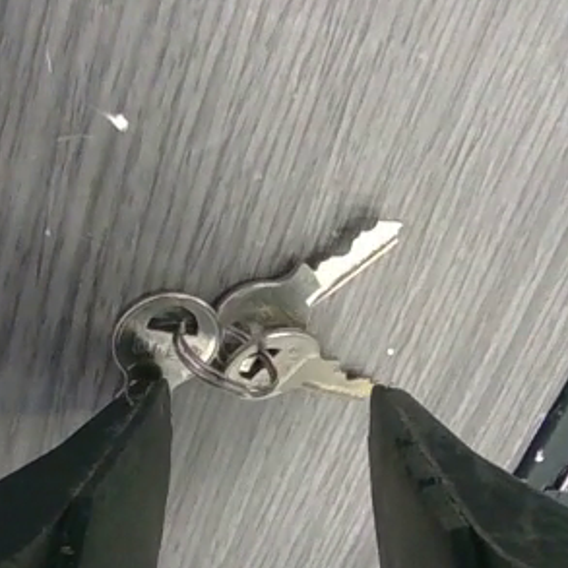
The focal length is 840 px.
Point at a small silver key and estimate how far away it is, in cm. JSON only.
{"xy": [270, 303], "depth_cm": 15.5}
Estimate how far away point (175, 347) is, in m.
0.150
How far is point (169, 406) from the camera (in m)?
0.152
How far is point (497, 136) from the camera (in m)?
0.157
